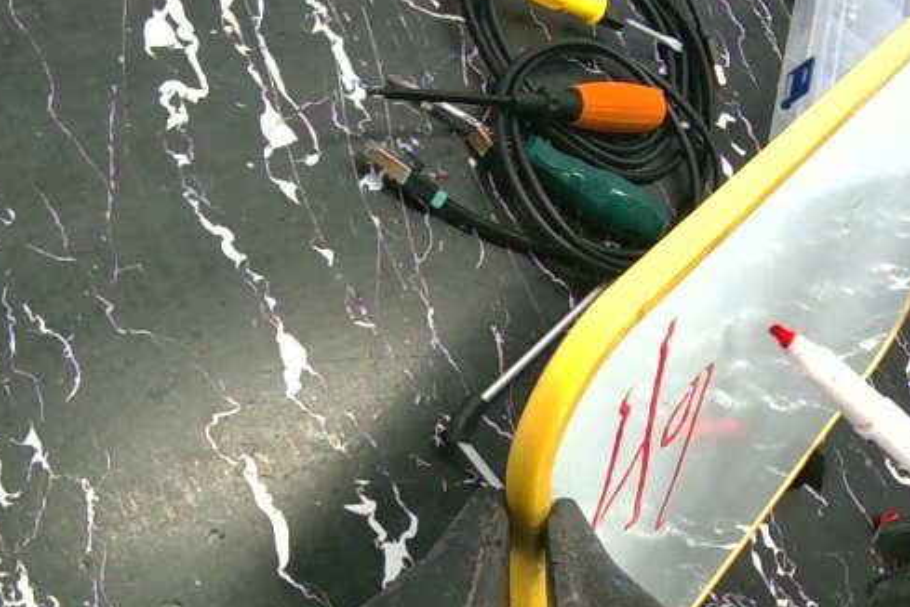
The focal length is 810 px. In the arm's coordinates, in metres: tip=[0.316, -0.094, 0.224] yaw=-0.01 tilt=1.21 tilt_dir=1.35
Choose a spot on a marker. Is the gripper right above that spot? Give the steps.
Marker: at (868, 410)
Where the gripper would land: (286, 577)
Gap right in the image ≈ 0.075 m
Gap up in the image ≈ 0.025 m
Image right, in the arm's axes = (cos(yaw), sin(yaw)) = (cos(-0.01), sin(-0.01)) = (1.000, -0.010)
Image up, in the arm's axes = (-sin(yaw), cos(yaw)) = (0.010, 1.000)
Move = gap right × image right + gap up × image up = 0.075 × (1.000, -0.010) + 0.025 × (0.010, 1.000) = (0.075, 0.024) m
Goal = tip + move = (0.316, -0.094) + (0.075, 0.024) = (0.391, -0.070) m
Distance to move = √(0.075² + 0.024²) = 0.079 m
Lined up (within 0.02 m)? 0.079 ≥ 0.02, so no
